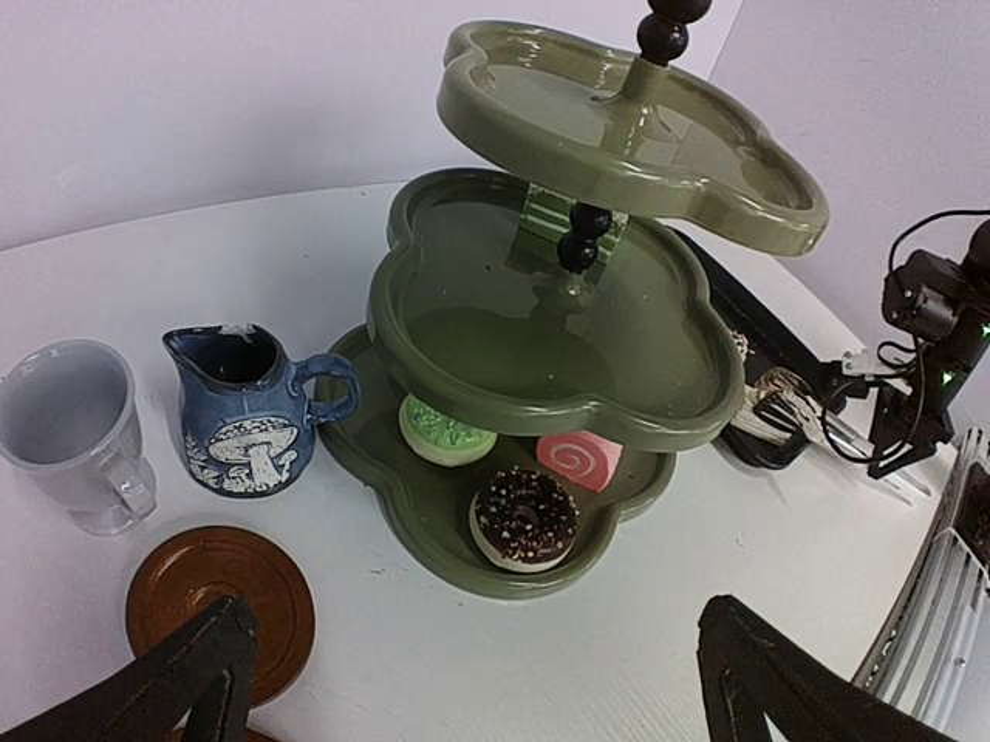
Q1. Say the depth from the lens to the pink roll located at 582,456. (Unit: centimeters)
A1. 35.4 cm

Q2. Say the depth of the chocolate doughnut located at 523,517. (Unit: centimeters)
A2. 30.6 cm

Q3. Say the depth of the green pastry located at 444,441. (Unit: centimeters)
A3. 33.9 cm

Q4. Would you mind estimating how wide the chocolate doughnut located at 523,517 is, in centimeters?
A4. 6.4 cm

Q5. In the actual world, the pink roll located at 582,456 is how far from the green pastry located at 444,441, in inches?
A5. 3.8 in

